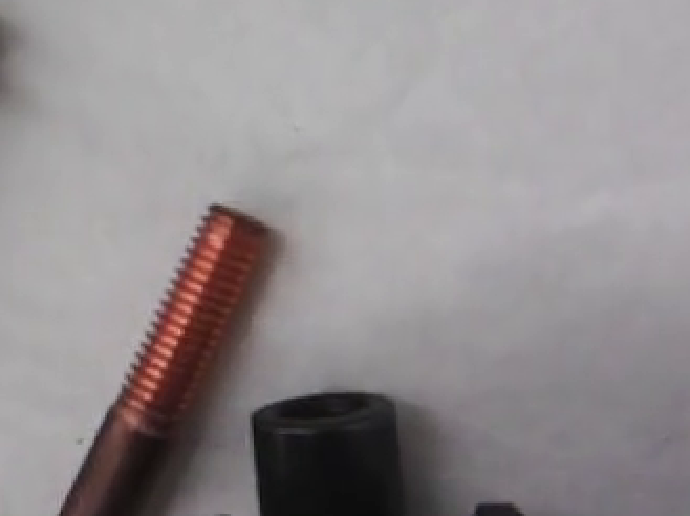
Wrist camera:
Tell me the distance between the surface at column 57, row 412 and the surface at column 565, row 277. (in mm) Return JSON.
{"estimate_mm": 70}
How far apart are the surface at column 420, row 428 and the surface at column 363, row 32 in real space, point to point? (in mm) Return JSON.
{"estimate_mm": 51}
Along the viewing direction, how far away is the surface at column 363, row 32? (in mm) Return JSON.
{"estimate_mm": 128}
